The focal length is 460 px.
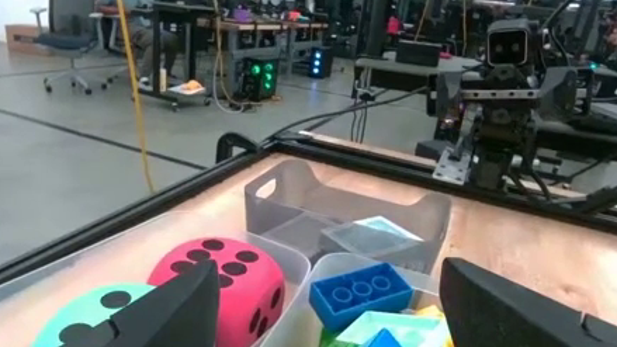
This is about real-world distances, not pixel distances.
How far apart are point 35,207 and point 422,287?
2.314m

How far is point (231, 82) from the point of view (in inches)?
184.86

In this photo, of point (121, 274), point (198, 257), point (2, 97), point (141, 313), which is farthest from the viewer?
point (2, 97)

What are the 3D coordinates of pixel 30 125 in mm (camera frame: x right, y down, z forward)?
(-2098, -360, 3325)

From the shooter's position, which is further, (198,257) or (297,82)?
(297,82)

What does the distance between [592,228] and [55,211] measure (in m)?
2.203

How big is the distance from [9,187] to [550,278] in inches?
101.88

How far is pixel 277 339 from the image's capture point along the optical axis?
26.8 centimetres

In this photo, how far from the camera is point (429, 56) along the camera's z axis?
1194mm

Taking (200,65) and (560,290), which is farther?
(200,65)

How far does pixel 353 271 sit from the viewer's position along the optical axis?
0.321m

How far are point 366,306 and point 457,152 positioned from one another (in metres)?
0.608

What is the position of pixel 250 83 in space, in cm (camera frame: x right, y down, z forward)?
(-60.7, -93.0, 475.8)

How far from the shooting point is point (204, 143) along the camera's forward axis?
338.4cm

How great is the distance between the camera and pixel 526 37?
21.59 inches

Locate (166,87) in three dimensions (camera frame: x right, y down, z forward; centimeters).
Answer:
(-143.8, -86.1, 456.3)

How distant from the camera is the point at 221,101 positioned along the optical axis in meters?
4.587

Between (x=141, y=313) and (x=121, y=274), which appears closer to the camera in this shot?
(x=141, y=313)

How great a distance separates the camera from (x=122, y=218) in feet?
1.656

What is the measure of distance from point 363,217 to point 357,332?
0.264 meters

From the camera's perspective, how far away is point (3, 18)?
213.91 inches

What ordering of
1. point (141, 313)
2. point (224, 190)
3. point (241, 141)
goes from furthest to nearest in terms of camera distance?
point (241, 141) > point (224, 190) > point (141, 313)

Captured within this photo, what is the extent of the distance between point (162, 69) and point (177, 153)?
5.830 feet
